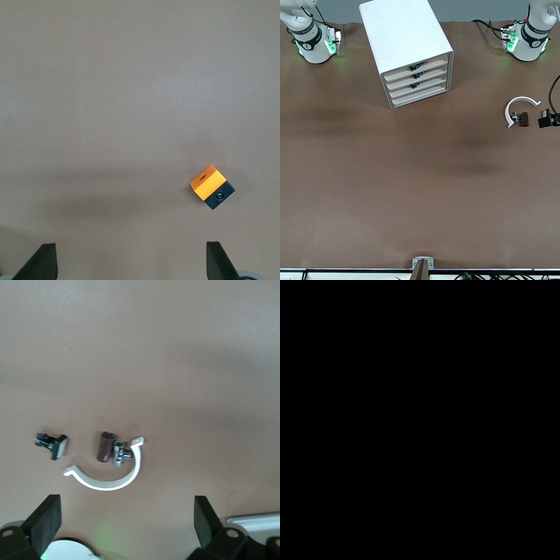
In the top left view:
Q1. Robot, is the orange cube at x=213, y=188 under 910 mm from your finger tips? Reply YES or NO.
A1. YES

